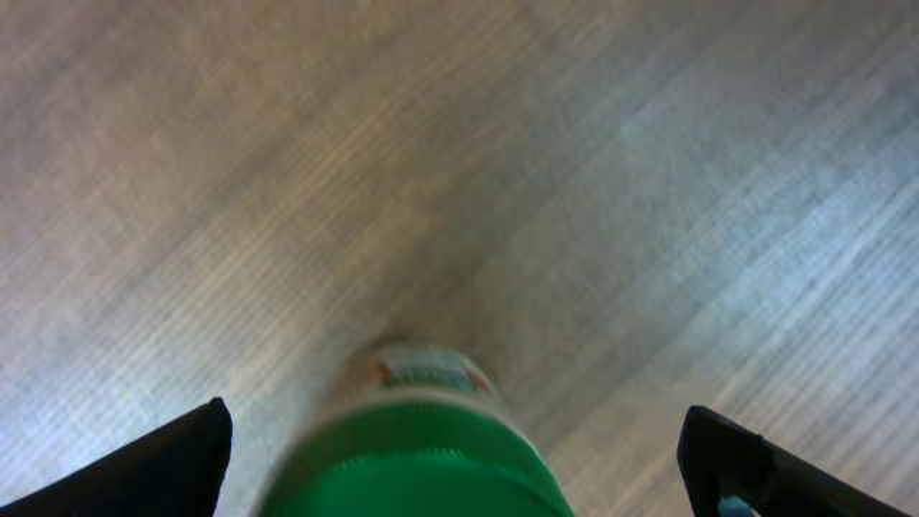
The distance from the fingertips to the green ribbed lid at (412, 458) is two centimetres.
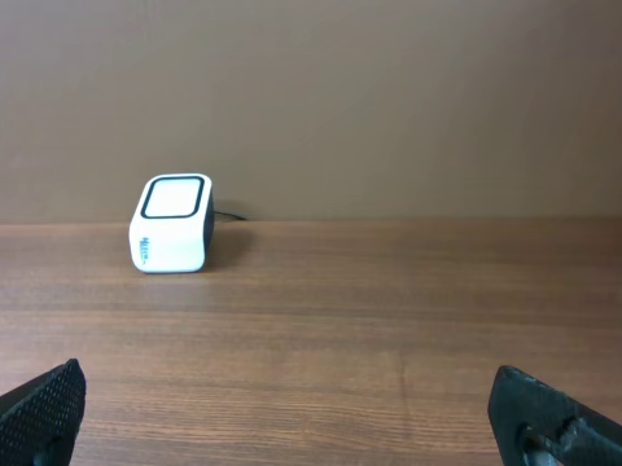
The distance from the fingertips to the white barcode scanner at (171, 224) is forty-two centimetres.
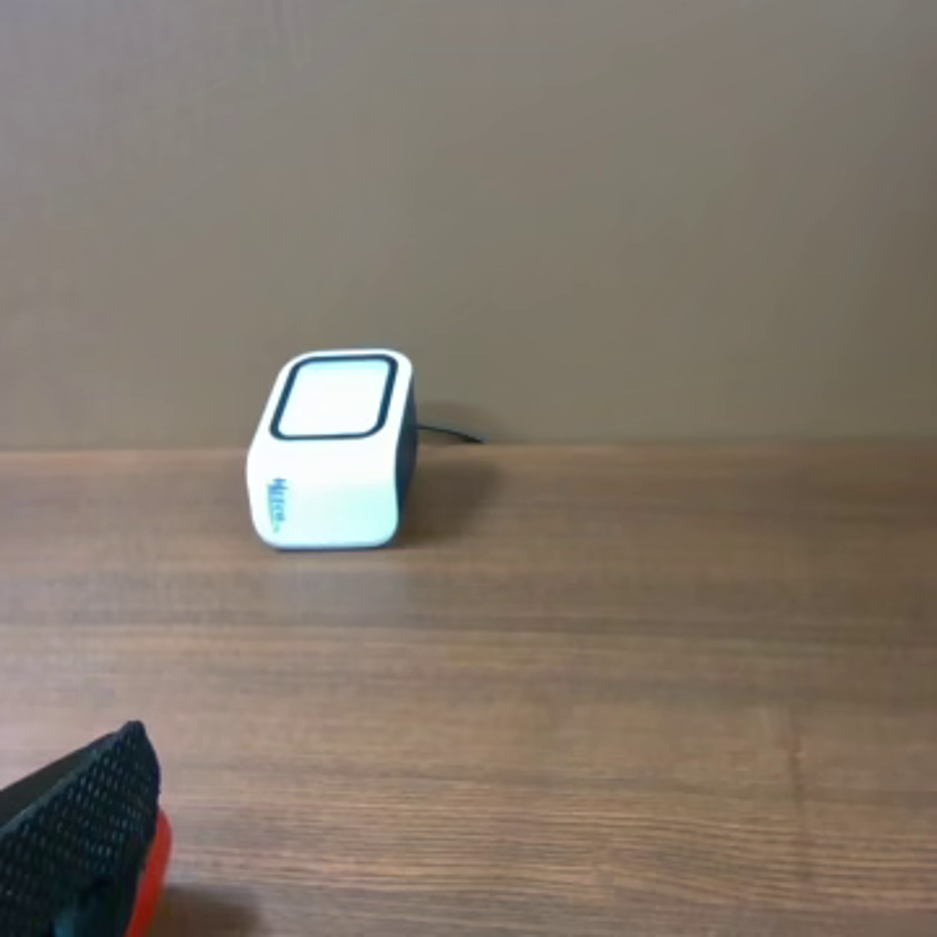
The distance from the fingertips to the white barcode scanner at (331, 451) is forty-two centimetres.
